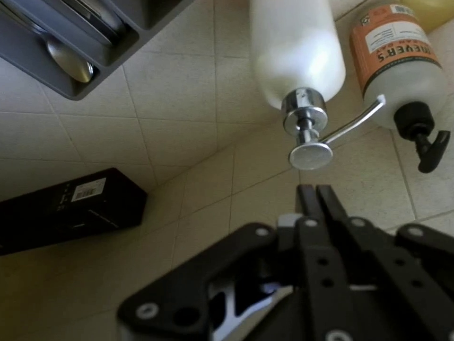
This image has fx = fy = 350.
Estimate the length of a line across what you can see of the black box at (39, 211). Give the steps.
True span ≈ 9.8 cm
Edges: (35, 192), (48, 244)
Span in the image = sqrt((48 - 35)^2 + (244 - 192)^2) = 54 px
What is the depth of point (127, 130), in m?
0.492
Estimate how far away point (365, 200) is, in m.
0.324
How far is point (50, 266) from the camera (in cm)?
75.6
